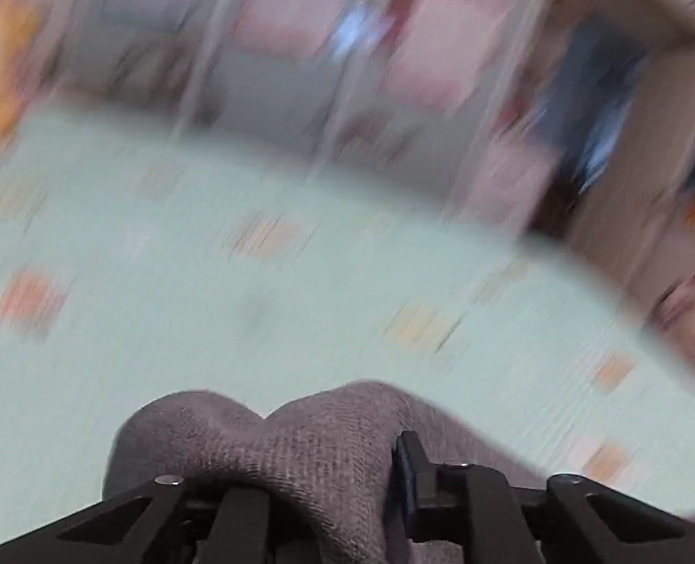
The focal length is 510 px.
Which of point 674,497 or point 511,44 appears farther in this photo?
point 511,44

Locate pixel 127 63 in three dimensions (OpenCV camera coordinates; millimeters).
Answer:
(-1007, -1012, 2028)

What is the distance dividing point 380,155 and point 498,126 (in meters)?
0.635

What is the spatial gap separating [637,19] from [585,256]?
4.815ft

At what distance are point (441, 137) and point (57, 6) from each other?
6.342 feet

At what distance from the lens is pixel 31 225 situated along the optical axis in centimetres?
81.8

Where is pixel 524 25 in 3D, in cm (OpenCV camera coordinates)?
(84.1, -127.0, 216.3)

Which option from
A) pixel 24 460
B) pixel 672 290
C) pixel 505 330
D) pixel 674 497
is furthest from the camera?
pixel 672 290

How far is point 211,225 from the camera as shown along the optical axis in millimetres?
1155

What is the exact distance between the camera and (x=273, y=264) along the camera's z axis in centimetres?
106.4

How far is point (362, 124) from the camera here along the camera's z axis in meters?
2.280

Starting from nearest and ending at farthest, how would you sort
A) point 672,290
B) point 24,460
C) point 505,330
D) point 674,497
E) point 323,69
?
point 24,460 → point 674,497 → point 505,330 → point 672,290 → point 323,69

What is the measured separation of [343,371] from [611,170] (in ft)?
9.006

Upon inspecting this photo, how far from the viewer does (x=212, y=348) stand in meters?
0.681

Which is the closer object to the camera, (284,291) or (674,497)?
(674,497)

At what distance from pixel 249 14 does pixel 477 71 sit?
1089mm

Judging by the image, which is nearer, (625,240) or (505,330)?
(505,330)

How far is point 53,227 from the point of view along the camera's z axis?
0.848 m

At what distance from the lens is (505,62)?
222.7 cm

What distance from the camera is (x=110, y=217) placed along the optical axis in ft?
3.271

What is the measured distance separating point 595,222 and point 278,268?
2.467 metres

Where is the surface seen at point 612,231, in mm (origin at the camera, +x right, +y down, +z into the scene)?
(1511, -313, 2640)

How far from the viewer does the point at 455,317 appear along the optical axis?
3.744 feet
